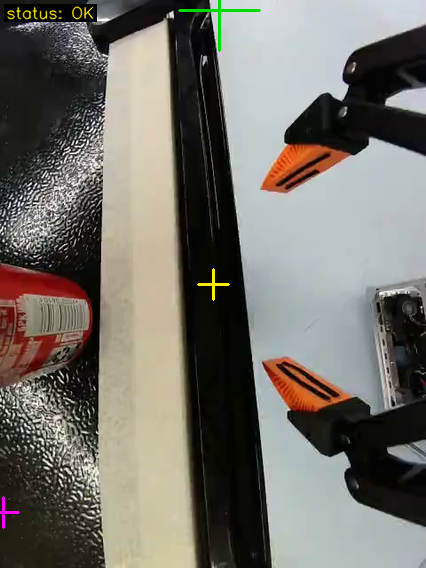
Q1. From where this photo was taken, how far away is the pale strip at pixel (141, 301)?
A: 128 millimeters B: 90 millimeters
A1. A: 128 millimeters

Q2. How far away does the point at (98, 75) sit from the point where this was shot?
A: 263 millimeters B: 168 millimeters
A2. B: 168 millimeters

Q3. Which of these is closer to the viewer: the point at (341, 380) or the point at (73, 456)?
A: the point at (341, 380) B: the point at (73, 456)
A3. B: the point at (73, 456)

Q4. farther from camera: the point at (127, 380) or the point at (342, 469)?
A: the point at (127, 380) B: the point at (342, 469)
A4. B: the point at (342, 469)

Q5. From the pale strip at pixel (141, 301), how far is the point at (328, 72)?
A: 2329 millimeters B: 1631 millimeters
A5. B: 1631 millimeters

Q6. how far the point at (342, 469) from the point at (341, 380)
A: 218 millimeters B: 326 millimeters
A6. B: 326 millimeters

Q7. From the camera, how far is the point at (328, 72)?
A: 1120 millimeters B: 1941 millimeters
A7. A: 1120 millimeters

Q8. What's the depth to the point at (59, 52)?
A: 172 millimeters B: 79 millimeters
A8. A: 172 millimeters

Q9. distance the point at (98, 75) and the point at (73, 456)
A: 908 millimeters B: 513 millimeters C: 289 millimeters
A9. C: 289 millimeters

